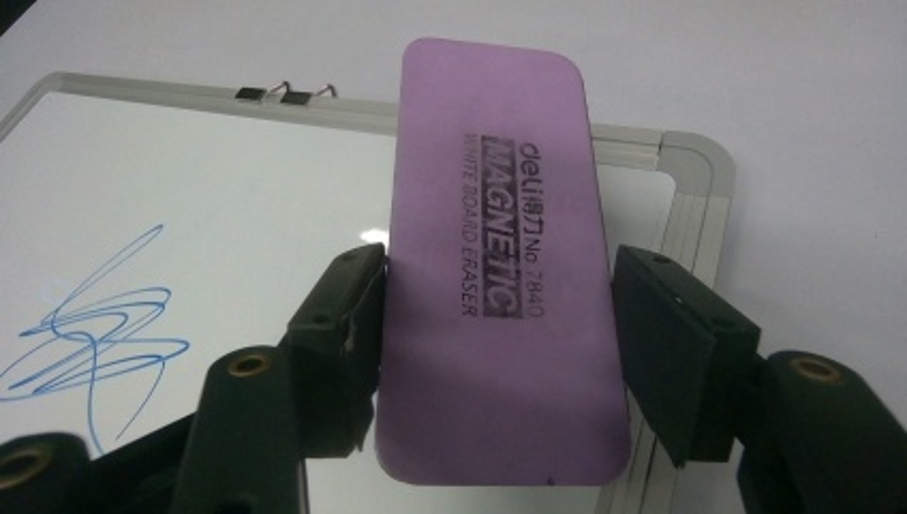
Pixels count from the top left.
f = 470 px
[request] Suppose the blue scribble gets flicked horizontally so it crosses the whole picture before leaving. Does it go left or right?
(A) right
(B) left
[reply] A
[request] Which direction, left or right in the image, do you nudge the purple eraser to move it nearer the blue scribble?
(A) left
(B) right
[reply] A
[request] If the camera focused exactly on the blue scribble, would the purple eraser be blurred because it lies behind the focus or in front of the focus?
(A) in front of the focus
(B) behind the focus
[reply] A
